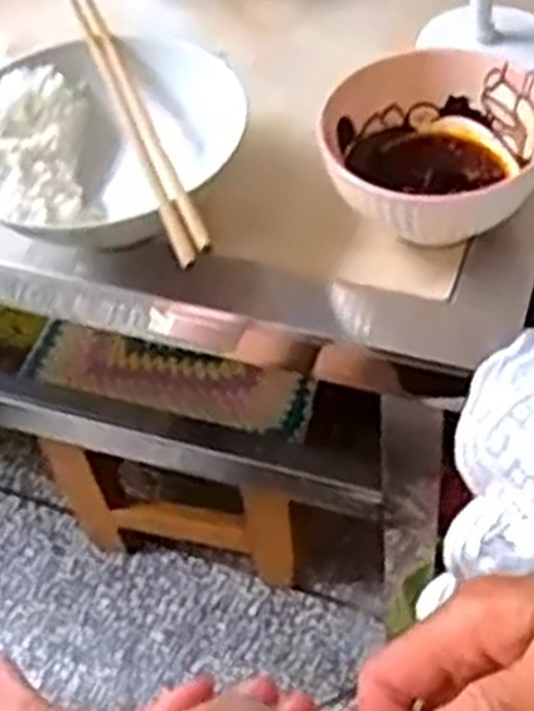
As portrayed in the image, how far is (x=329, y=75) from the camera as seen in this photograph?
652mm

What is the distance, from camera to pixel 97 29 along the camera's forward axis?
57.9 cm

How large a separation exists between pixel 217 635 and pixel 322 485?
1.041ft

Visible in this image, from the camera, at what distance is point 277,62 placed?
2.179 feet

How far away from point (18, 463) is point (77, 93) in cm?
60.7

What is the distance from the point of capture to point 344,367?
0.532m

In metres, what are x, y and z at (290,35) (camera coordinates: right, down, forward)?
(0.016, -0.206, 0.666)

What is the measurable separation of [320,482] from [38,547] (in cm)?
43.4

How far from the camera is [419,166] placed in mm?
572

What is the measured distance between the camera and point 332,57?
2.143 feet

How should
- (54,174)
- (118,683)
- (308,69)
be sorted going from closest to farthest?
1. (54,174)
2. (308,69)
3. (118,683)

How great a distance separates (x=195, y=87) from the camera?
0.567 meters

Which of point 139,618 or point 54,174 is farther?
point 139,618

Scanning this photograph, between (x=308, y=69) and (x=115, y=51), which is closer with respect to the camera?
(x=115, y=51)

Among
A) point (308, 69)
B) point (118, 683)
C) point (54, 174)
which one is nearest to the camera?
point (54, 174)

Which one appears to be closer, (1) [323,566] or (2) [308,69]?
(2) [308,69]

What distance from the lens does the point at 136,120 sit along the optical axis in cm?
52.7

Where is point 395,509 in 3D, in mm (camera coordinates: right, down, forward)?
(87, 104, 698)

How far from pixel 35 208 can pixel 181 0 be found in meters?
0.258

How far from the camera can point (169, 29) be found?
71.2 centimetres

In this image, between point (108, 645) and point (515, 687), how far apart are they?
735 millimetres

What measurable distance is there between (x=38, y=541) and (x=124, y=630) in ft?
0.442

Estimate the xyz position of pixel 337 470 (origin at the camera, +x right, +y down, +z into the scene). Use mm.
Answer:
(48, 79, 713)
